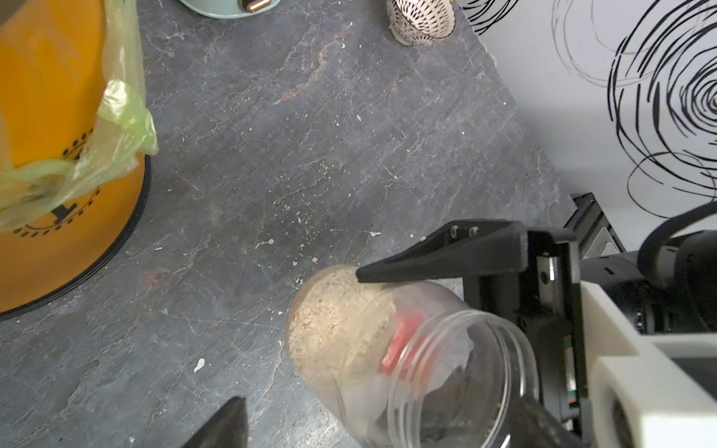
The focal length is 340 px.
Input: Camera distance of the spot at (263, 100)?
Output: 41 centimeters
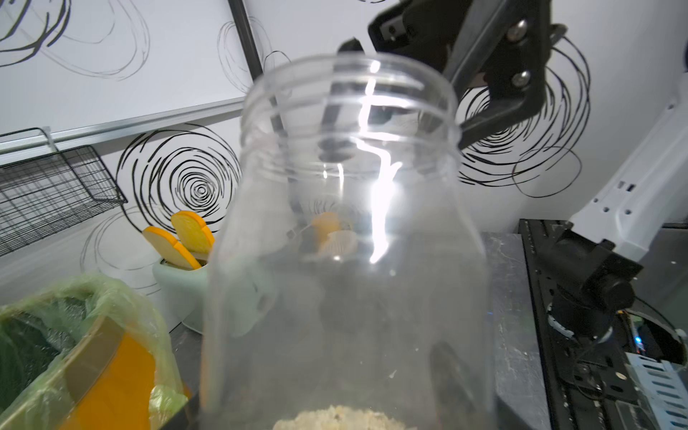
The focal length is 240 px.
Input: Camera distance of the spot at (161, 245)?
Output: 47 centimeters
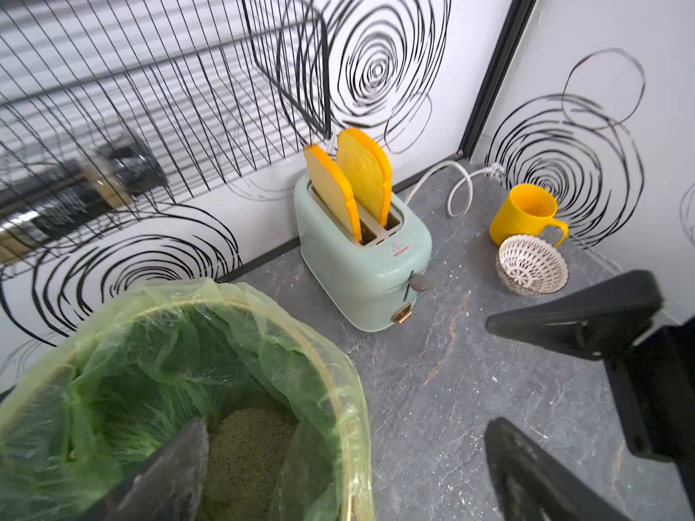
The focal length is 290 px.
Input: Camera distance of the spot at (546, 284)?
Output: 51 centimeters
